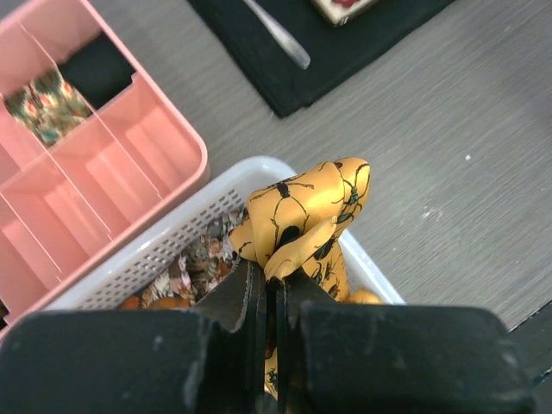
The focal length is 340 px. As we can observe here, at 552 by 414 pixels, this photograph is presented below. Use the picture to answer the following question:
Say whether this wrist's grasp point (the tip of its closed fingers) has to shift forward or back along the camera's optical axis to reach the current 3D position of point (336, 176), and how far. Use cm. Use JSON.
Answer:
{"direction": "back", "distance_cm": 2.8}

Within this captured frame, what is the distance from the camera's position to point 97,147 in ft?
1.23

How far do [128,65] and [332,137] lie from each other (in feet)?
0.76

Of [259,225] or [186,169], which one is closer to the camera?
[259,225]

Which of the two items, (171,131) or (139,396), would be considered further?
(171,131)

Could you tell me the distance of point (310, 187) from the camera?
0.12 metres

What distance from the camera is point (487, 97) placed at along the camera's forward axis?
16.09 inches

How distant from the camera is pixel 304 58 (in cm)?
39.8

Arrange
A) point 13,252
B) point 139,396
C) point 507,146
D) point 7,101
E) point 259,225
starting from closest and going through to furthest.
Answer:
1. point 139,396
2. point 259,225
3. point 7,101
4. point 13,252
5. point 507,146

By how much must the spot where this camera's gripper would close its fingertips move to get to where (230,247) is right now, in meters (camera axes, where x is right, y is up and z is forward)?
(-0.041, -0.019, 0.175)

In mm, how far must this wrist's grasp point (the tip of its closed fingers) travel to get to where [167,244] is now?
179

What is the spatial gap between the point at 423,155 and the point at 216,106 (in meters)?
0.25

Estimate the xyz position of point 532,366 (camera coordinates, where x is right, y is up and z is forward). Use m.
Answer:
(0.292, -0.180, 0.383)

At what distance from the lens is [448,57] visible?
0.41m

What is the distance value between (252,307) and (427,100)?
409 millimetres

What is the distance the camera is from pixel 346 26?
1.317 ft

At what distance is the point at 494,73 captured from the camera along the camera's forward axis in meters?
0.41

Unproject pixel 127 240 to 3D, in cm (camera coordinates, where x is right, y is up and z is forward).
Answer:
(-13.6, -2.8, 30.6)

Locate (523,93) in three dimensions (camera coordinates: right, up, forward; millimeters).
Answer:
(301, 141, 410)

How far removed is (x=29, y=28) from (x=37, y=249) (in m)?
0.22

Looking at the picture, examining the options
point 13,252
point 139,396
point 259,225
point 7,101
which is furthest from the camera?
point 13,252

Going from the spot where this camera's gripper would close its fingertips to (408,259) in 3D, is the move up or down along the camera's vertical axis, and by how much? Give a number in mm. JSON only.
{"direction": "down", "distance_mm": 40}

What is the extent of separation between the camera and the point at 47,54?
0.34 m

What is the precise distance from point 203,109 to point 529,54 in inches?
15.94

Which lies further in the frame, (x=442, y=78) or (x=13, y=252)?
(x=442, y=78)

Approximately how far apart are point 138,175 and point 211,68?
0.506ft

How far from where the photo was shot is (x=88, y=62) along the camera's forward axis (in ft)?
1.11
